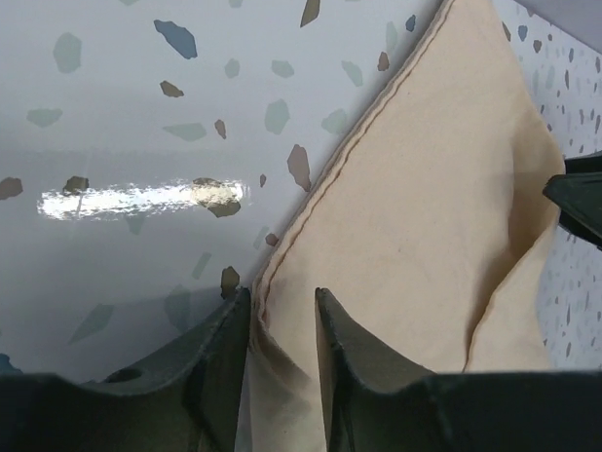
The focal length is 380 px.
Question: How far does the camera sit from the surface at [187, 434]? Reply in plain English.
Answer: The range from the camera to the surface at [187, 434] is 2.4 in.

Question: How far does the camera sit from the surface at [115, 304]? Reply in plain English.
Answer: The range from the camera to the surface at [115, 304] is 4.8 in.

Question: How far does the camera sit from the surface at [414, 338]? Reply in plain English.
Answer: The range from the camera to the surface at [414, 338] is 8.9 in.

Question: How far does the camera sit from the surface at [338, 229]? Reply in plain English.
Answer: The range from the camera to the surface at [338, 229] is 7.2 in.

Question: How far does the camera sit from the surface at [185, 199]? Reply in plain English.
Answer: The range from the camera to the surface at [185, 199] is 5.3 in.

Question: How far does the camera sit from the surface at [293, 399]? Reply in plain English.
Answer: The range from the camera to the surface at [293, 399] is 6.7 in.

